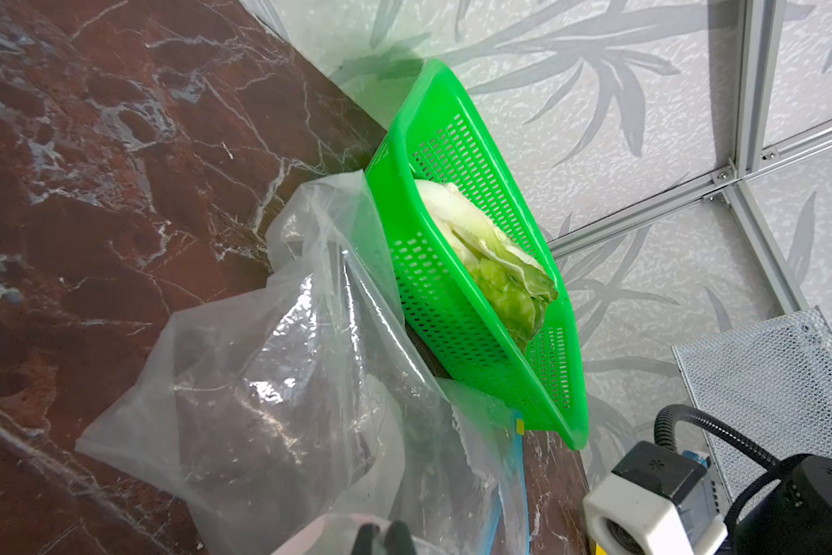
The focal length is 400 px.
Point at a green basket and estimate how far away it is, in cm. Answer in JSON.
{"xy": [436, 146], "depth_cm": 48.8}
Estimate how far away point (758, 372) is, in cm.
64.9
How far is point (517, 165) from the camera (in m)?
0.655
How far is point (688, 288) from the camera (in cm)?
74.3
